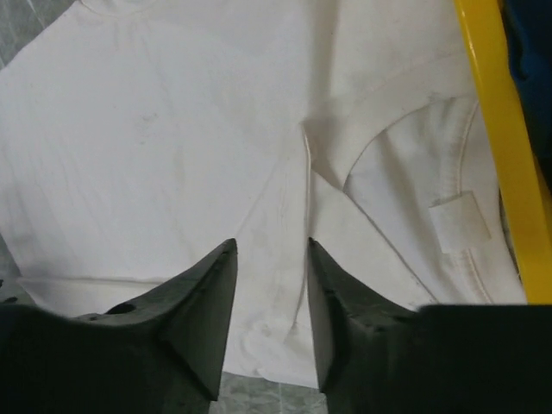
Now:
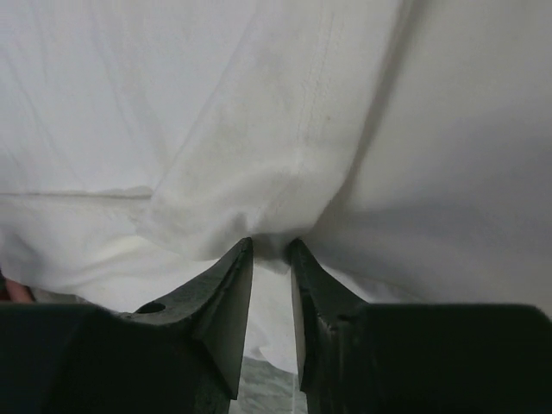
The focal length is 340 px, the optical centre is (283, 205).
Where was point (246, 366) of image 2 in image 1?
[248, 384]
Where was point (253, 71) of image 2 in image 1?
[244, 230]
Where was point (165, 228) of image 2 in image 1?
hidden
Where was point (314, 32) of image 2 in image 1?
[271, 220]
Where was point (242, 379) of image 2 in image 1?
[247, 395]
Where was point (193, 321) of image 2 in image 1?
on the gripper
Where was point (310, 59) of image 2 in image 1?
[270, 230]
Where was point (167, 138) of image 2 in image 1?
[196, 253]
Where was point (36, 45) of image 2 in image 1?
[108, 195]
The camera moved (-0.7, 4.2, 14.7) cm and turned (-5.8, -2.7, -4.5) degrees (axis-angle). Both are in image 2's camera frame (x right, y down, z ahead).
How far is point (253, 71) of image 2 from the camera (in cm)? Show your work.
Same point in image 1: (244, 230)
Lens distortion: small
Corrected for the turn = (244, 230) rotated by (5.8, 2.7, 4.5) degrees = (260, 193)
Parallax in y = 193 - 71 = 122 px
Pixels from centre = 193 - 205 = -12 px
Depth = (focal length × move down - pixels from centre × move ahead) / parallax = (340 × 4.2 - (-12) × 14.7) / 122 = (1428 - (-176.4)) / 122 = 1604.4 / 122 = 13.2 cm
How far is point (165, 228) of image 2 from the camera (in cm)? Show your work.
Same point in image 1: hidden, so can't triangulate
Depth by eye ≈ 19.9 cm
